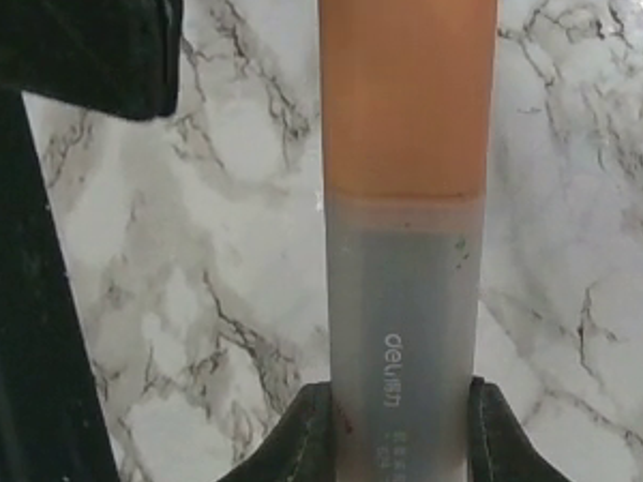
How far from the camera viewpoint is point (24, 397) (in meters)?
0.36

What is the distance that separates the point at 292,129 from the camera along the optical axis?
0.32m

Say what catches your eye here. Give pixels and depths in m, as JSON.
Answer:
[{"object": "highlighter pen", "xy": [404, 356], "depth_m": 0.128}]

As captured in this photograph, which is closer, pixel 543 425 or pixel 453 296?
pixel 453 296

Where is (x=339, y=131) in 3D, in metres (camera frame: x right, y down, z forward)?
(0.003, -0.015, 0.115)

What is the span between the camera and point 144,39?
0.242ft

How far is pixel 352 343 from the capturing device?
0.13m

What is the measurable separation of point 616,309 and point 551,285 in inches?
0.90

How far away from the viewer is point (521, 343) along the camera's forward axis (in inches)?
11.01

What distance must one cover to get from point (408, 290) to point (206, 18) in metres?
0.24

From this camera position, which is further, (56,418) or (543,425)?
(56,418)

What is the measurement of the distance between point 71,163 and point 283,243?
0.10m

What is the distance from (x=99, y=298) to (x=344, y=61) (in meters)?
0.26

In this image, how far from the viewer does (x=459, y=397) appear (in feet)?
0.44

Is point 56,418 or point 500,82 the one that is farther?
point 56,418

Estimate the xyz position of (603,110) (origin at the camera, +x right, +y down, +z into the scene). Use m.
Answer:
(0.094, -0.044, 0.275)

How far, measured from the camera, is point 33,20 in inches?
2.97

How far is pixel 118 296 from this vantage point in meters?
0.35
